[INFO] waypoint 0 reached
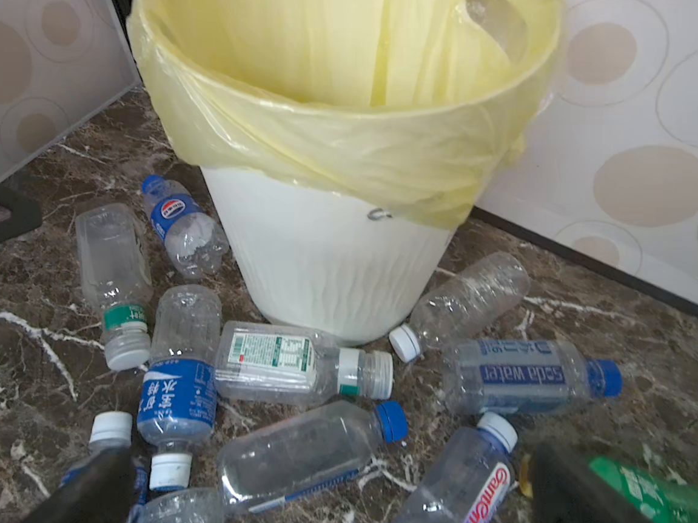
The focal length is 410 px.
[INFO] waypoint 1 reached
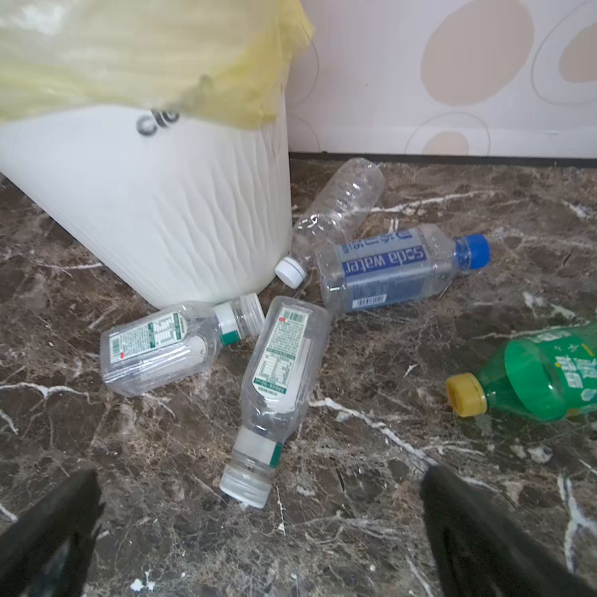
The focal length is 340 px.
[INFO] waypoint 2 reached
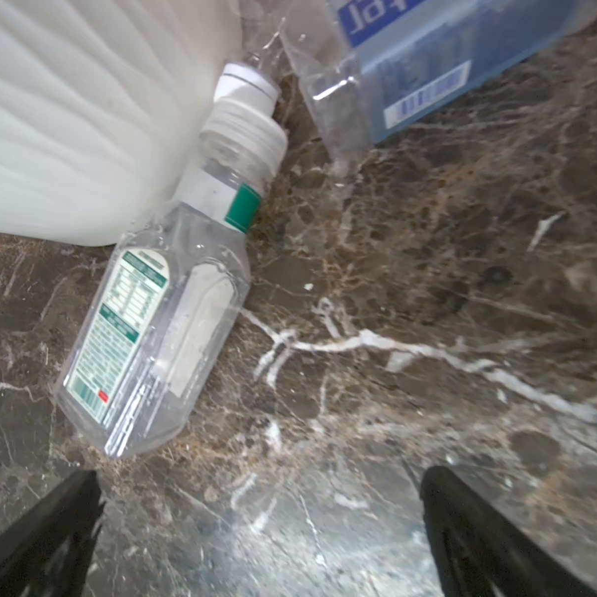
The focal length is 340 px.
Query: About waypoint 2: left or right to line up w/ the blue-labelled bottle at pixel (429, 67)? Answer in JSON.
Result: {"result": "right"}
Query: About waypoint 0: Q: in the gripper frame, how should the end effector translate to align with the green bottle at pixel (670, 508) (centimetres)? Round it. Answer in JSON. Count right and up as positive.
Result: {"right_cm": 26, "up_cm": -22}
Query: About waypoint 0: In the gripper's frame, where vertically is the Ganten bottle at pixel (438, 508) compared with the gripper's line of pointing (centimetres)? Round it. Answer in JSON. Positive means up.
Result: {"up_cm": -23}
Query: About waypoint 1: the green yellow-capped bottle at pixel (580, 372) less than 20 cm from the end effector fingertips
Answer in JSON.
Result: {"result": false}
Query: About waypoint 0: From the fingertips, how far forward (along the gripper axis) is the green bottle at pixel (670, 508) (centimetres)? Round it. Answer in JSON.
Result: {"result_cm": 12}
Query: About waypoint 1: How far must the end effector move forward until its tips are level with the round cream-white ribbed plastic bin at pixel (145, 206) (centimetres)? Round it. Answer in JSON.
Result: {"result_cm": 17}
